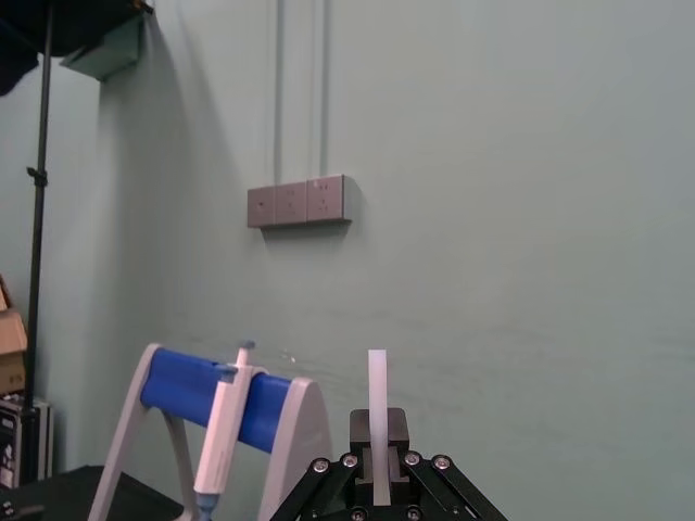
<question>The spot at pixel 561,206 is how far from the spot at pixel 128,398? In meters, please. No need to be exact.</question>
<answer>0.67 meters</answer>
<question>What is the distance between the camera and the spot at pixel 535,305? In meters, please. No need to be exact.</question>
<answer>0.66 meters</answer>
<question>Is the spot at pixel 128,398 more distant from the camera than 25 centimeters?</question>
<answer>yes</answer>
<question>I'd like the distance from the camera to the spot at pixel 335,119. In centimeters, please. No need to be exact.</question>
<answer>88 centimeters</answer>
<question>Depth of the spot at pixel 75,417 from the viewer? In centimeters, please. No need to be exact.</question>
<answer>147 centimeters</answer>
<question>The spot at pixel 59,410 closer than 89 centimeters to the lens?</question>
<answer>no</answer>
